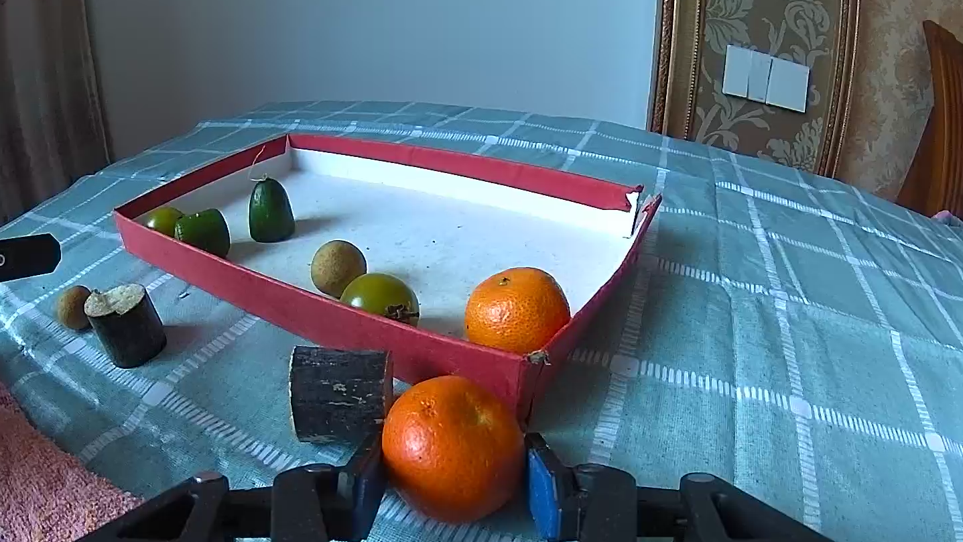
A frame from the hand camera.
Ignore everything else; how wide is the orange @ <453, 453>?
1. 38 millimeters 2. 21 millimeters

1

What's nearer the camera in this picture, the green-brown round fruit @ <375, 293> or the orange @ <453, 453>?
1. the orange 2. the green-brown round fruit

1

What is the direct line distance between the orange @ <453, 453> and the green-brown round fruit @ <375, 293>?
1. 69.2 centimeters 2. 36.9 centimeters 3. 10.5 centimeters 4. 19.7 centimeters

3

